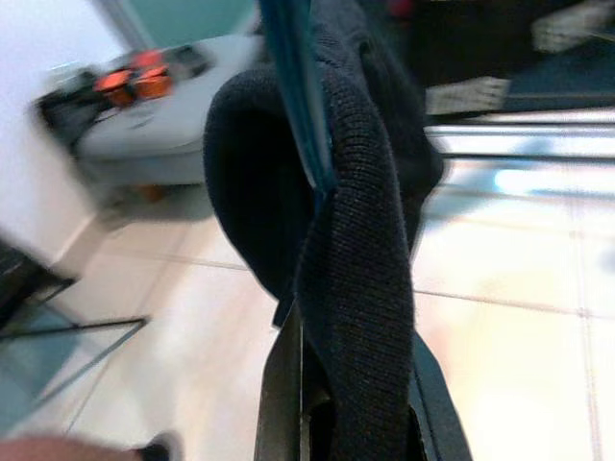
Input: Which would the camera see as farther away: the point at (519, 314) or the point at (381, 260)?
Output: the point at (519, 314)
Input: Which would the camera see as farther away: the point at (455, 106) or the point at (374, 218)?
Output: the point at (455, 106)
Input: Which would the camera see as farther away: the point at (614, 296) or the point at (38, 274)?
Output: the point at (38, 274)
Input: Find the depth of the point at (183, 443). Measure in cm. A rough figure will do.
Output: 87 cm
